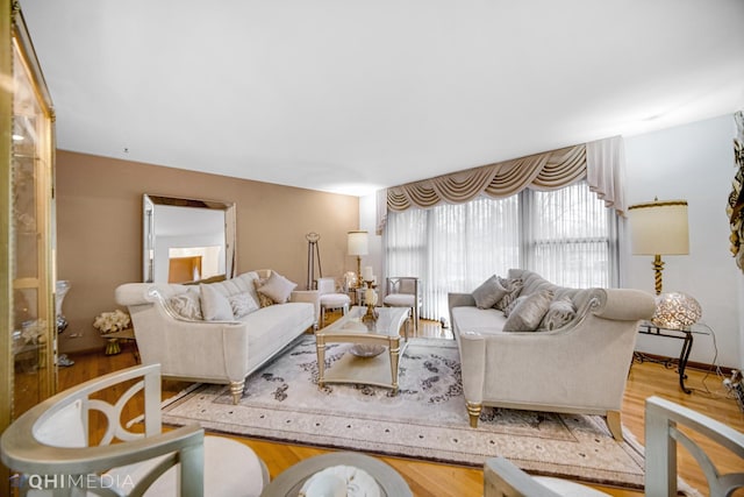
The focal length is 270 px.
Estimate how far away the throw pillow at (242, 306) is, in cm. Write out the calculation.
Endpoints: (233, 312), (258, 304)
Physical span ≈ 28.9 cm
Span in the image = √((258 − 233)² + (312 − 304)²) = 26 px
Depth = focal length × physical span ÷ span in the image = 270 × 28.9 ÷ 26 = 300.1 cm
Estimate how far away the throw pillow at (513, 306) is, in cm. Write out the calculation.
Endpoints: (525, 295), (505, 316)
Physical span ≈ 30.6 cm
Span in the image = √((525 − 505)² + (316 − 295)²) = 29 px
Depth = focal length × physical span ÷ span in the image = 270 × 30.6 ÷ 29 = 284.9 cm
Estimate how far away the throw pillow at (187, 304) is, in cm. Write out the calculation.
Endpoints: (168, 304), (200, 304)
Physical span ≈ 26.1 cm
Span in the image = 200 − 168 = 32 px
Depth = focal length × physical span ÷ span in the image = 270 × 26.1 ÷ 32 = 220.2 cm
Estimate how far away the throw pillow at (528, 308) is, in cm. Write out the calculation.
Endpoints: (503, 330), (552, 292)
Physical span ≈ 42.4 cm
Span in the image = √((552 − 503)² + (330 − 292)²) = 62 px
Depth = focal length × physical span ÷ span in the image = 270 × 42.4 ÷ 62 = 184.6 cm
